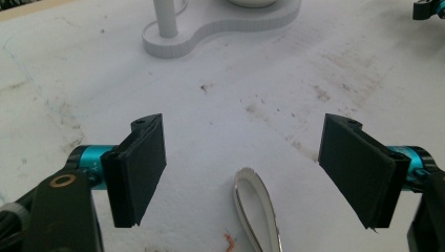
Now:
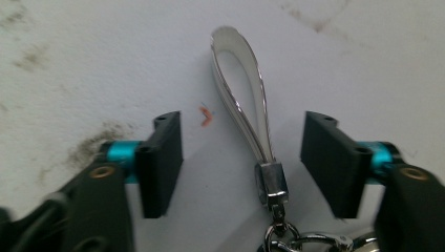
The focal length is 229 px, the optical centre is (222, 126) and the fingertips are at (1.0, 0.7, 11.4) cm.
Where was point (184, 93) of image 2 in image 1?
[211, 220]
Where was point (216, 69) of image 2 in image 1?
[236, 197]
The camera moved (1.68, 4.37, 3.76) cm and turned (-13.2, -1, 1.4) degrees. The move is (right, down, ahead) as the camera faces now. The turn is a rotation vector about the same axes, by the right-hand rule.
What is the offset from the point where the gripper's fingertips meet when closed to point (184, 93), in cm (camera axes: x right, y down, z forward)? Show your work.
Same point in image 1: (211, 220)
Lens distortion: small
Corrected for the turn = (211, 220) rotated by (13.2, 1, -1.4) degrees = (217, 163)
Disparity in y = 163 − 93 = 70 px
Pixels from centre = 163 − 126 = 37 px
Depth = (focal length × move down − pixels from centre × move ahead) ÷ disparity = (229 × 4.37 − 37 × 3.76) ÷ 70 = (1000.73 − 139.12) ÷ 70 = 861.61 ÷ 70 = 12.3 cm
Right of the camera = (x − centre x) × depth ÷ focal length = (184 − 222) × 12.3 ÷ 229 = -2.0 cm
Down from the camera = (y − centre y) × depth ÷ focal length = (93 − 126) × 12.3 ÷ 229 = -1.8 cm
From the fingertips = (right, down, depth) − fingertips = (-2.0, -1.8, 12.3) − (1.0, 0.7, 11.4) = (-3.0, -2.5, 0.9) cm
Would the fingertips close on that exact spot? no
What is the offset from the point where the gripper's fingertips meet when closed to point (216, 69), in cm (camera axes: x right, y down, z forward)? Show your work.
Same point in image 1: (236, 197)
Lens distortion: small
Corrected for the turn = (236, 197) rotated by (13.2, 1, -1.4) degrees = (240, 142)
Disparity in y = 142 − 69 = 73 px
Pixels from centre = 142 − 126 = 16 px
Depth = (focal length × move down − pixels from centre × move ahead) ÷ disparity = (229 × 4.37 − 16 × 3.76) ÷ 73 = (1000.73 − 60.16) ÷ 73 = 940.57 ÷ 73 = 12.9 cm
Right of the camera = (x − centre x) × depth ÷ focal length = (216 − 222) × 12.9 ÷ 229 = -0.3 cm
Down from the camera = (y − centre y) × depth ÷ focal length = (69 − 126) × 12.9 ÷ 229 = -3.2 cm
From the fingertips = (right, down, depth) − fingertips = (-0.3, -3.2, 12.9) − (1.0, 0.7, 11.4) = (-1.3, -3.9, 1.5) cm
Would the fingertips close on that exact spot? no
